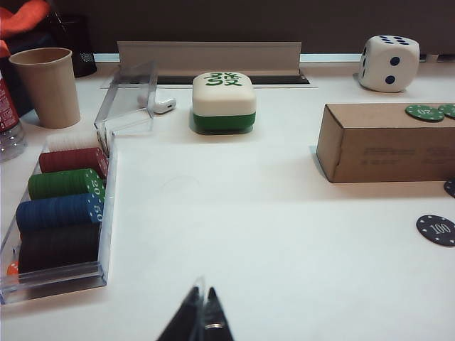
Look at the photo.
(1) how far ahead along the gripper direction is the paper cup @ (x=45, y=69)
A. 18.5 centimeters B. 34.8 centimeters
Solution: B
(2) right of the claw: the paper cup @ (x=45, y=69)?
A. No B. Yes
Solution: A
